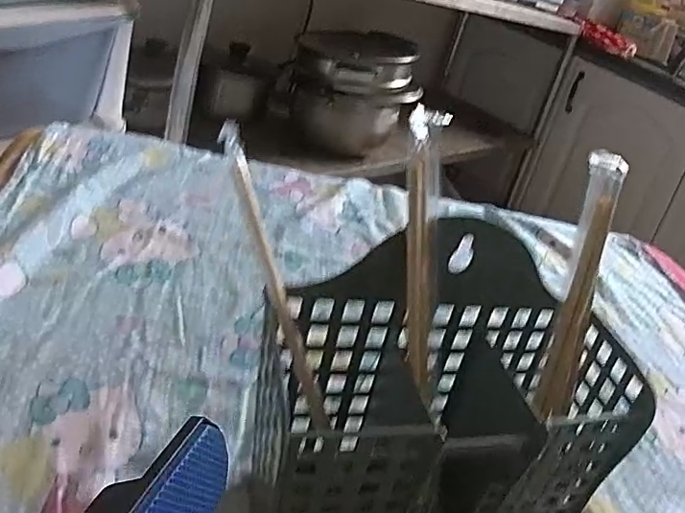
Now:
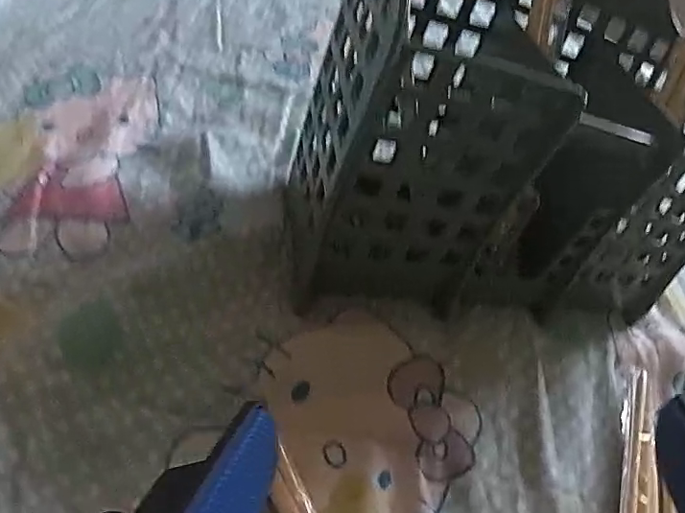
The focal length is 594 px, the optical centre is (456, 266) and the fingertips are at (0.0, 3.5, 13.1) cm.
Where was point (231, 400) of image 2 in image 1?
out of view
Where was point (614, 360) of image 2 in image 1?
out of view
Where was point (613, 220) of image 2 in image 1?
[506, 491]
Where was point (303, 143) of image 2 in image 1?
[257, 442]
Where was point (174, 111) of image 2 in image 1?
[152, 420]
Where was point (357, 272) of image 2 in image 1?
out of view
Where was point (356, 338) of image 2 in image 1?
out of view
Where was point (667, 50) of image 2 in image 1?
[551, 316]
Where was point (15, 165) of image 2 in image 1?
[37, 480]
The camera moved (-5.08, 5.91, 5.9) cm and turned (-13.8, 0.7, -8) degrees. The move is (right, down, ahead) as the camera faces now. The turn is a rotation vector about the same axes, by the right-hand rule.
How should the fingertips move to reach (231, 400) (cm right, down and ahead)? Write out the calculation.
In image 1: out of view, so can't triangulate
Depth by eye ≈ 16.9 cm
Right of the camera ≈ -6.9 cm
Down from the camera ≈ 4.1 cm
From the fingertips = (right, down, depth) - fingertips = (-6.9, 4.1, 16.9) - (0.0, 3.5, 13.1) = (-6.9, 0.6, 3.8) cm
Would closing now pinch that exact spot? no
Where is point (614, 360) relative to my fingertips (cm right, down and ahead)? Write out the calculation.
In image 1: out of view, so can't triangulate
Depth by eye ≈ 25.6 cm
Right of the camera ≈ 7.0 cm
Down from the camera ≈ 4.2 cm
From the fingertips = (right, down, depth) - fingertips = (7.0, 4.2, 25.6) - (0.0, 3.5, 13.1) = (7.0, 0.7, 12.5) cm
Would closing now pinch that exact spot? no
